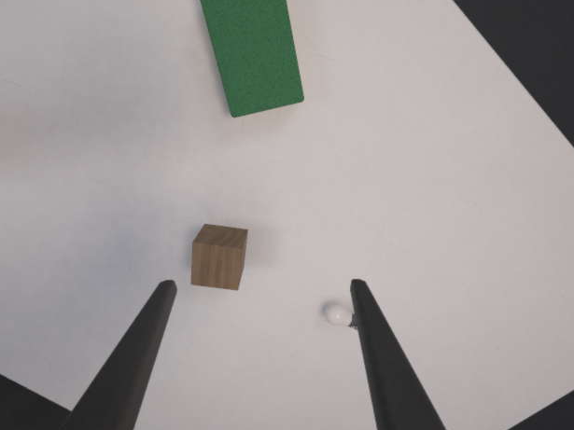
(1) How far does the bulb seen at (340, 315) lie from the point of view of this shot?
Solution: 37.0 cm
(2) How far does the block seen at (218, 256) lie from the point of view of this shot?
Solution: 31.4 cm
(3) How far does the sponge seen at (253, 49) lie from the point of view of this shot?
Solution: 26.1 cm
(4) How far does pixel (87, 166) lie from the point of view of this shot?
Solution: 33.1 cm
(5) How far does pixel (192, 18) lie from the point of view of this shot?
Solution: 28.3 cm
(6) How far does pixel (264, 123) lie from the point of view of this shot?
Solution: 31.6 cm
